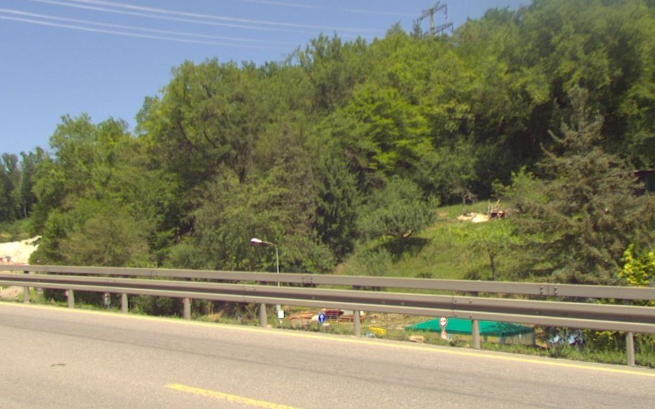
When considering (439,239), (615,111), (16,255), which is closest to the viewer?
(16,255)

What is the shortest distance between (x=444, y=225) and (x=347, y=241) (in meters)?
9.72

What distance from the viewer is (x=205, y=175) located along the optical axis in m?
78.8

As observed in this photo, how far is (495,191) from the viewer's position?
6904 centimetres

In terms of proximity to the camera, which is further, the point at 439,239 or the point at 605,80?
the point at 605,80

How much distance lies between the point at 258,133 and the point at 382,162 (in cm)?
1291

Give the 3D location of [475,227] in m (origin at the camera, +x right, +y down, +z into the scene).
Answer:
(12.86, 2.02, 62.39)

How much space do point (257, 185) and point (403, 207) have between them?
43.9 feet

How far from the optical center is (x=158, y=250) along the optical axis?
74.3m

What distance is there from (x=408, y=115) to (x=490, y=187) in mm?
11842

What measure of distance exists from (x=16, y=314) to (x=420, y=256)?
178 ft

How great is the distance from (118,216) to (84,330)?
58.9 metres

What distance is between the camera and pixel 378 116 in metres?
72.3

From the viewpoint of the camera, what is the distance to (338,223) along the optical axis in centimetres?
6256

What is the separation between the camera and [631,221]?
29.9m

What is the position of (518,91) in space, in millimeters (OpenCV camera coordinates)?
(17623, -10172, 66906)

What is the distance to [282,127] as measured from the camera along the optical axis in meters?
61.7

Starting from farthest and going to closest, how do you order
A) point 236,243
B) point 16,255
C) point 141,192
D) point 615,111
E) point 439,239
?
1. point 141,192
2. point 615,111
3. point 439,239
4. point 236,243
5. point 16,255

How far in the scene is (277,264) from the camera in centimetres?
5640

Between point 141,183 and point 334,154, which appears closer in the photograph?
point 334,154

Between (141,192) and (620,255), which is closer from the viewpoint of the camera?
(620,255)

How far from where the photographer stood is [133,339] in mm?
10320

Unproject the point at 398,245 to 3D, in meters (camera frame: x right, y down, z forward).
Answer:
(6.36, 3.65, 63.72)
